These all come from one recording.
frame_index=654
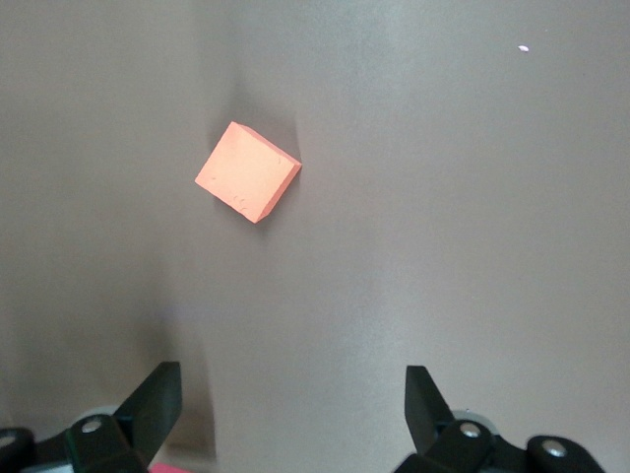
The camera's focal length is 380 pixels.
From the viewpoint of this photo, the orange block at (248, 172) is thirty-one centimetres away.
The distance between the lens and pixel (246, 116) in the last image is thirty-six centimetres.
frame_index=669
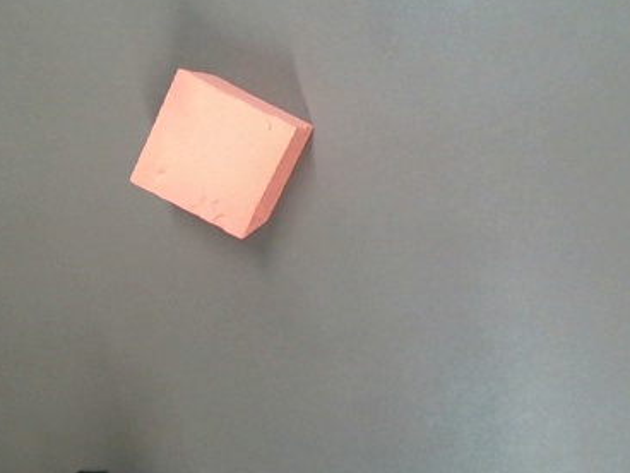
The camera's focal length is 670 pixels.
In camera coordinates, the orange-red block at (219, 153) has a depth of thirty-two centimetres.
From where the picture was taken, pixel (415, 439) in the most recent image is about forty centimetres away.
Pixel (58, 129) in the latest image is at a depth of thirty-nine centimetres.
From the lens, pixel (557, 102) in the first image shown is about thirty-four centimetres away.
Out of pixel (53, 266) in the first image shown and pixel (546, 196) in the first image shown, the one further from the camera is pixel (53, 266) in the first image shown.
